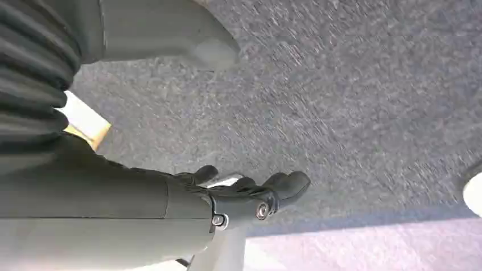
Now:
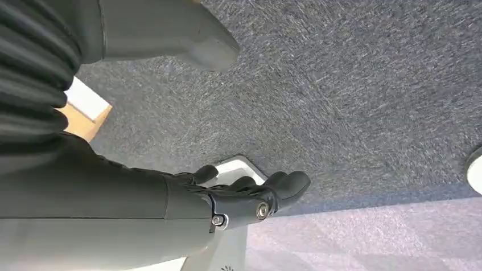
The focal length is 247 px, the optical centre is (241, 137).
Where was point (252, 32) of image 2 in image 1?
[246, 56]
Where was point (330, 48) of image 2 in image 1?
[323, 72]
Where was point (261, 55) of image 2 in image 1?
[256, 78]
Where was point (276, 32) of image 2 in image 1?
[270, 56]
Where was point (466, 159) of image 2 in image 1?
[462, 180]
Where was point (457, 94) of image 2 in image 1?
[448, 117]
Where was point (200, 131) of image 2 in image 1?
[197, 149]
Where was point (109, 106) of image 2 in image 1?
[108, 125]
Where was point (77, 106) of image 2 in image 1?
[76, 125]
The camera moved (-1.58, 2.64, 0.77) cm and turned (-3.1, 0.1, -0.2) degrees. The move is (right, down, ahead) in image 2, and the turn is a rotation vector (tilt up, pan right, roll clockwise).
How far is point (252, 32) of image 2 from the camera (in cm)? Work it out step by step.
In image 1: (246, 56)
Lens distortion: small
Corrected for the turn = (246, 56) rotated by (3.1, -0.1, 0.2) degrees = (246, 41)
Parallax in y = 41 - 32 = 9 px, too small to triangulate
Estimated depth ≈ 75.3 cm
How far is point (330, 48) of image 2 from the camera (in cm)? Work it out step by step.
In image 1: (323, 72)
Lens distortion: small
Corrected for the turn = (323, 72) rotated by (3.1, -0.1, 0.2) degrees = (324, 58)
Parallax in y = 58 - 48 = 10 px
Pixels from centre = 58 - 137 = -79 px
Depth = (focal length * move down - pixels from centre * move ahead) / parallax = (247 * 2.64 - (-79) * 0.77) / 10 = (652.08 - (-60.83)) / 10 = 712.91 / 10 = 71.3 cm
